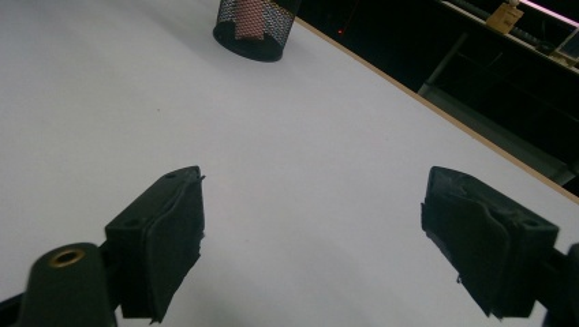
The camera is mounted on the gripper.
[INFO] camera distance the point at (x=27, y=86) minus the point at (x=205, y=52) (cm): -11.8
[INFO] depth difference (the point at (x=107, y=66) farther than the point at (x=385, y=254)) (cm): 3.4
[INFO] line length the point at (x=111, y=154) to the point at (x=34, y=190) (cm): 3.8
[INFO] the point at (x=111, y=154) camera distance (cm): 16.4
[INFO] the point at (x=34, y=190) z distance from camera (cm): 13.5
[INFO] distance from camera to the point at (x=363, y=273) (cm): 16.9
